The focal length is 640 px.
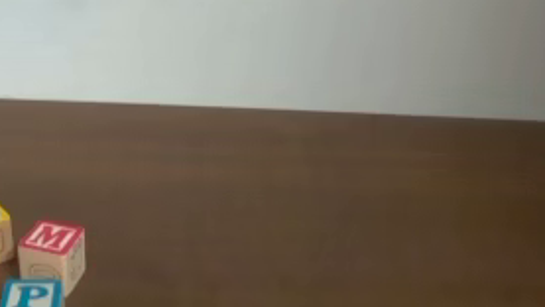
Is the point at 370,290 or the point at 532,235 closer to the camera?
the point at 370,290

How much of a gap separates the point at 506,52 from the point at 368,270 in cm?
32.1

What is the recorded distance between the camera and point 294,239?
17.47 inches

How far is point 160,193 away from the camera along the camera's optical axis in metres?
0.475

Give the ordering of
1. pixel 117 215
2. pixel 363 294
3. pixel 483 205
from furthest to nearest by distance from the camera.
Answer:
pixel 483 205 > pixel 117 215 > pixel 363 294

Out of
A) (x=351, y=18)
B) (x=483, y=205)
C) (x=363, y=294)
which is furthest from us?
(x=351, y=18)

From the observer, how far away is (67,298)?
35.6cm

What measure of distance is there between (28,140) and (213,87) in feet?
0.615

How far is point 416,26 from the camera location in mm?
624

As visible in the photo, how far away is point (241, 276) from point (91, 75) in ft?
0.967

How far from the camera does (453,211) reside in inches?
19.86

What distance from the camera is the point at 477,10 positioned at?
62.5cm

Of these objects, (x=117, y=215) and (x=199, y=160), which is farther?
(x=199, y=160)

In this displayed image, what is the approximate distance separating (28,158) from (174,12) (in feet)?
0.630

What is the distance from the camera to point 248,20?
59.8cm

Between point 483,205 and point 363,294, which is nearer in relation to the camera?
point 363,294

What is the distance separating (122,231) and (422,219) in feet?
0.714

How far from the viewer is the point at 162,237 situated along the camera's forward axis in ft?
1.394

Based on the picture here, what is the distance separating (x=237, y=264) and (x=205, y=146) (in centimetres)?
16.9

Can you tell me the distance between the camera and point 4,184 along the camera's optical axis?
45.9 centimetres

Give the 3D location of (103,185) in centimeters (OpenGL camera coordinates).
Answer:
(-12.9, -2.5, -47.4)

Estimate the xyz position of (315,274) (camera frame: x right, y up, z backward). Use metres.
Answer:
(0.025, -0.077, -0.412)

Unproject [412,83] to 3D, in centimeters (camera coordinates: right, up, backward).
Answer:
(12.9, 6.6, -65.0)
